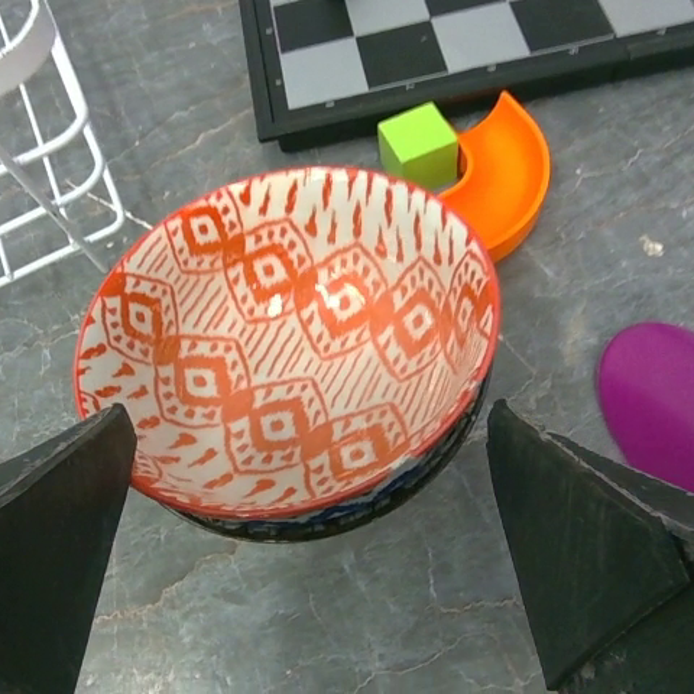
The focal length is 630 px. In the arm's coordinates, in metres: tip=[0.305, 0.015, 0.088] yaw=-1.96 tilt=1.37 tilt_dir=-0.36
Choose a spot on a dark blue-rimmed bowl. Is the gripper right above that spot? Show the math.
Dark blue-rimmed bowl: pixel (341, 513)
Going straight down, the gripper lands at: (329, 467)
Gap right in the image ≈ 0.007 m
Gap up in the image ≈ -0.022 m
Image right, in the arm's axes = (cos(yaw), sin(yaw)) = (cos(-1.96), sin(-1.96)) = (-0.379, -0.925)
Image up, in the arm's axes = (-sin(yaw), cos(yaw)) = (0.925, -0.379)
Move = gap right * image right + gap up * image up = 0.007 * (-0.379, -0.925) + (-0.022) * (0.925, -0.379) = (-0.023, 0.002) m
Target = tip + move = (0.305, 0.015) + (-0.023, 0.002) = (0.282, 0.017) m
Distance to move = sqrt((-0.023)^2 + 0.002^2) = 0.023 m
Lined up (within 0.02 m)? 0.023 >= 0.02, so no
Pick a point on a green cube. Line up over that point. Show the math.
Green cube: pixel (418, 145)
Going straight down, the gripper lands at: (329, 467)
Gap right in the image ≈ 0.036 m
Gap up in the image ≈ 0.133 m
Image right, in the arm's axes = (cos(yaw), sin(yaw)) = (cos(-1.96), sin(-1.96)) = (-0.379, -0.925)
Image up, in the arm's axes = (-sin(yaw), cos(yaw)) = (0.925, -0.379)
Move = gap right * image right + gap up * image up = 0.036 * (-0.379, -0.925) + 0.133 * (0.925, -0.379) = (0.109, -0.084) m
Target = tip + move = (0.305, 0.015) + (0.109, -0.084) = (0.414, -0.069) m
Distance to move = sqrt(0.109^2 + (-0.084)^2) = 0.138 m
Lined up already (within 0.02 m)? 0.138 >= 0.02, so no
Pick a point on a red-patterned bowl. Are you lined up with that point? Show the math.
Red-patterned bowl: pixel (284, 333)
Going straight down, the gripper lands at: (329, 467)
Gap right in the image ≈ -0.017 m
Gap up in the image ≈ 0.052 m
Image right, in the arm's axes = (cos(yaw), sin(yaw)) = (cos(-1.96), sin(-1.96)) = (-0.379, -0.925)
Image up, in the arm's axes = (-sin(yaw), cos(yaw)) = (0.925, -0.379)
Move = gap right * image right + gap up * image up = -0.017 * (-0.379, -0.925) + 0.052 * (0.925, -0.379) = (0.055, -0.004) m
Target = tip + move = (0.305, 0.015) + (0.055, -0.004) = (0.360, 0.011) m
Distance to move = sqrt(0.055^2 + (-0.004)^2) = 0.055 m
Lined up (within 0.02 m)? 0.055 >= 0.02, so no
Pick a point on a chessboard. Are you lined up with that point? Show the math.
Chessboard: pixel (573, 36)
Going straight down, the gripper lands at: (329, 467)
Gap right in the image ≈ 0.106 m
Gap up in the image ≈ 0.187 m
Image right, in the arm's axes = (cos(yaw), sin(yaw)) = (cos(-1.96), sin(-1.96)) = (-0.379, -0.925)
Image up, in the arm's axes = (-sin(yaw), cos(yaw)) = (0.925, -0.379)
Move = gap right * image right + gap up * image up = 0.106 * (-0.379, -0.925) + 0.187 * (0.925, -0.379) = (0.133, -0.169) m
Target = tip + move = (0.305, 0.015) + (0.133, -0.169) = (0.438, -0.154) m
Distance to move = sqrt(0.133^2 + (-0.169)^2) = 0.215 m
Lined up (within 0.02 m)? 0.215 >= 0.02, so no
